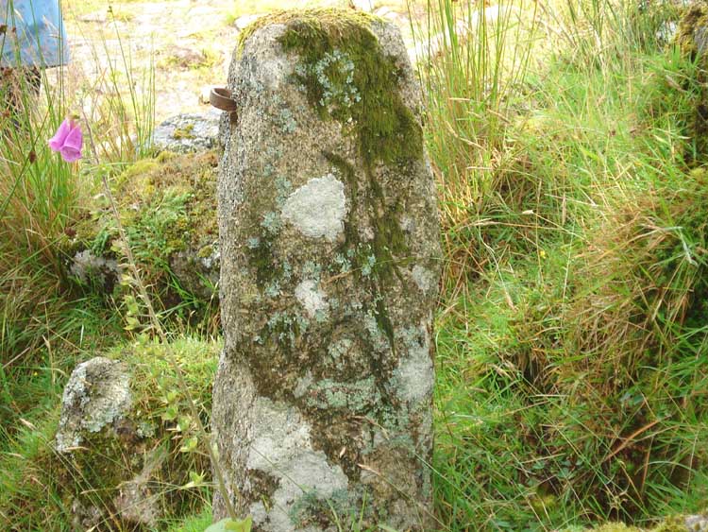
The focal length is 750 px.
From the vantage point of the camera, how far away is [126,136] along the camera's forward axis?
4902 millimetres

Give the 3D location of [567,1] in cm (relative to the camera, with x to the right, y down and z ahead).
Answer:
(108, -133, 380)

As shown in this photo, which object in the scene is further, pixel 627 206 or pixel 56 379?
pixel 56 379

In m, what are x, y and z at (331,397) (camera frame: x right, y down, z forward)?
(-0.06, 0.38, 2.18)

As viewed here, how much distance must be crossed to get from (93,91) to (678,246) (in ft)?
12.4

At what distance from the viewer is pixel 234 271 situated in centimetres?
219

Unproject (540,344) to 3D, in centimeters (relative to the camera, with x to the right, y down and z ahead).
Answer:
(69, 29, 280)

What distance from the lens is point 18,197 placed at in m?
4.14

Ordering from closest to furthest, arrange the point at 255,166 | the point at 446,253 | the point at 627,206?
the point at 255,166 → the point at 627,206 → the point at 446,253

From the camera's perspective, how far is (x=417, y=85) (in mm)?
2303

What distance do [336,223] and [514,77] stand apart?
2277 millimetres

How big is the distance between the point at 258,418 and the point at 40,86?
10.8 ft

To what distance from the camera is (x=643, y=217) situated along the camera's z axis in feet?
8.30

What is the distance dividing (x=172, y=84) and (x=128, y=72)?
234cm

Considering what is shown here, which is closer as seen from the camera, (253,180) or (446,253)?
(253,180)

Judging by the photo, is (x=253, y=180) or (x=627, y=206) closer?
(x=253, y=180)

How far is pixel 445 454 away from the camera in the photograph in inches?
98.7

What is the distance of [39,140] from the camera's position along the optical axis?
4.40 metres

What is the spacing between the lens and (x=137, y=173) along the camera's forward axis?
176 inches

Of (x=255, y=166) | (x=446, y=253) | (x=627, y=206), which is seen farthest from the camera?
(x=446, y=253)

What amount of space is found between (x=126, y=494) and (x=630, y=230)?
225 centimetres

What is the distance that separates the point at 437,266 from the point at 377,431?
518mm

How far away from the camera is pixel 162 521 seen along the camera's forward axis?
3051 mm
